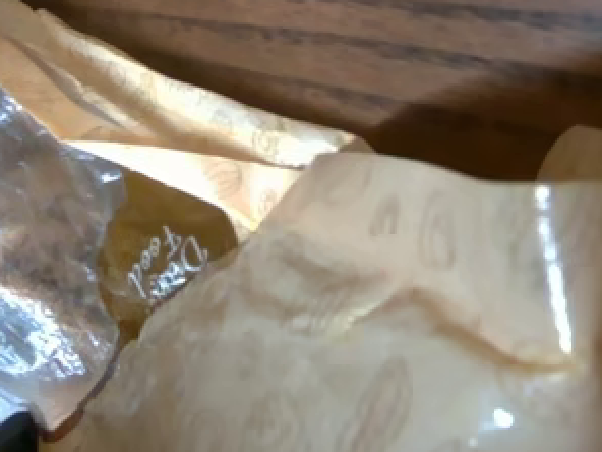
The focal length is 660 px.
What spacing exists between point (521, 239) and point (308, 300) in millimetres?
25

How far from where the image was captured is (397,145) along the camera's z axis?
89 mm

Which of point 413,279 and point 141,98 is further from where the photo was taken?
point 141,98

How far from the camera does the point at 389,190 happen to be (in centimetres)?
7.4

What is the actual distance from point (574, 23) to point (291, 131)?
3.8 cm

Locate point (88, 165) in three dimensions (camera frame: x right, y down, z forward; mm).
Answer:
(-33, -9, 100)

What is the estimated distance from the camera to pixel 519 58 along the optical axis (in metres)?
0.074

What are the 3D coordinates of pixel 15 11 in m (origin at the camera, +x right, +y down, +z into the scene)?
(-0.049, -0.037, 0.111)

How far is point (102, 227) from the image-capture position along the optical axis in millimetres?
102

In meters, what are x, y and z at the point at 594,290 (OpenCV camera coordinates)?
(0.026, 0.006, 0.060)

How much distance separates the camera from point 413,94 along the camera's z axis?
0.084m

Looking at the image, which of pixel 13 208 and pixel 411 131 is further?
pixel 13 208

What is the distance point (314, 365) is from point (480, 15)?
0.143 ft

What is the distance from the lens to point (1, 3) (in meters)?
0.111

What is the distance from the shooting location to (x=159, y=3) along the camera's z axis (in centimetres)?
10.7

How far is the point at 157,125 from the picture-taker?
0.325ft

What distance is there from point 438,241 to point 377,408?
18 mm

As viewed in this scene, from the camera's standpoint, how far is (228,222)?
0.306 ft

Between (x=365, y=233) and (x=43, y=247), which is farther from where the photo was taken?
(x=43, y=247)

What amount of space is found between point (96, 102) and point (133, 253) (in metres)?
0.024

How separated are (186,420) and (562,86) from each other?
57 millimetres
